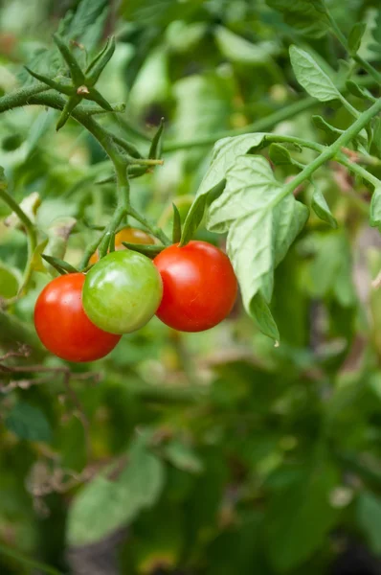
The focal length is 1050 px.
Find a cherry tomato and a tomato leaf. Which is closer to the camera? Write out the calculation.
Cherry tomato: at (69, 322), depth ≈ 32.9 cm
Tomato leaf: at (257, 224), depth ≈ 29.3 cm
Comparison: 29.3 < 32.9
Closer to the camera: tomato leaf
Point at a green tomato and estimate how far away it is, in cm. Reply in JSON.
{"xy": [122, 291], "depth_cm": 30.6}
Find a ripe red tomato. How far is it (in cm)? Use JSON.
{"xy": [195, 286], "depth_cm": 32.3}
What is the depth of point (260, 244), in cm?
28.9
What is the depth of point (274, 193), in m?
0.299
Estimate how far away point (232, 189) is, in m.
0.300
